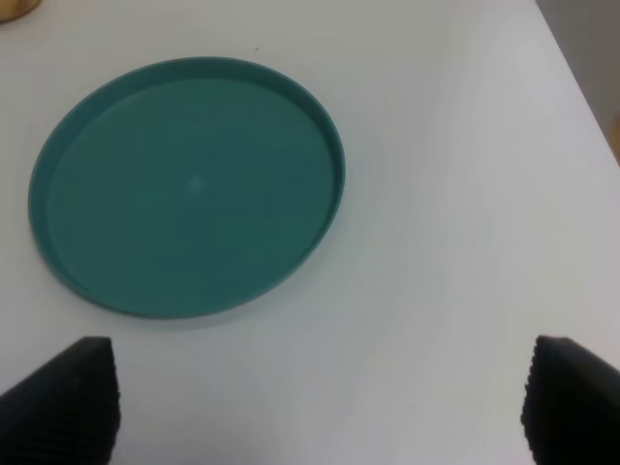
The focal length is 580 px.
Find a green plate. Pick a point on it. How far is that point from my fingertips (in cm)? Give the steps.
Where the fingertips would meet: at (330, 386), depth ~ 12.0 cm
Green plate: at (188, 184), depth ~ 43.5 cm
Forward = object depth - fingertip depth = 43.5 - 12.0 = 31.5 cm
Right of the fingertips ~ -9.4 cm
Down from the fingertips ~ -6.9 cm
Total distance = sqrt(forward**2 + right**2 + down**2) = sqrt(31.5**2 + (-9.4)**2 + (-6.9)**2) = 33.6 cm
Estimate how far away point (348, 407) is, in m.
0.35
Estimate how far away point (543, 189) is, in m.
0.42
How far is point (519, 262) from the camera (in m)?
0.40
